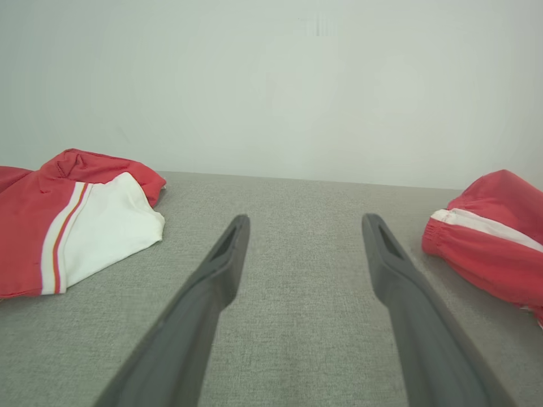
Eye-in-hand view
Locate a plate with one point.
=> There isn't a plate in this view.
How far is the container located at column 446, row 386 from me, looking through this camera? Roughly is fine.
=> I can't spot any container.
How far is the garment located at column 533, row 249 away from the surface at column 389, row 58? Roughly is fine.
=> 19 inches
